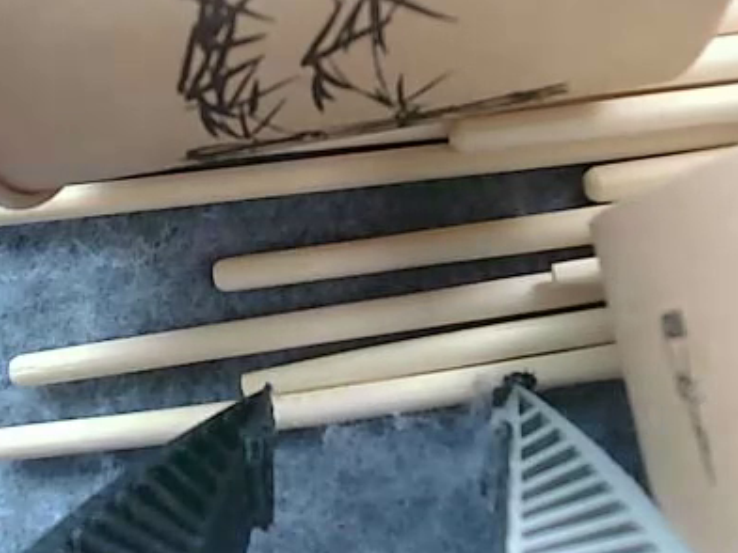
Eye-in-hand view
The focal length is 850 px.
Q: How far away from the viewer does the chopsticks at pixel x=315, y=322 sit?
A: 136 mm
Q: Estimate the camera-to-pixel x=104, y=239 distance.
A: 146 mm
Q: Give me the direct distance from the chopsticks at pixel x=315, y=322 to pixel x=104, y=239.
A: 41 mm
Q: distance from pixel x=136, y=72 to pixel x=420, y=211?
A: 64 mm
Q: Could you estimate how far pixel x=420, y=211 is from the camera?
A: 141 mm
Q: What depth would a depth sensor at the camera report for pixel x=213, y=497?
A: 105 mm
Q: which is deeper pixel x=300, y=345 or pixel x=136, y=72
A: pixel x=300, y=345
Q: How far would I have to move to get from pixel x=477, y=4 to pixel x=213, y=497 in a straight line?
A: 66 mm
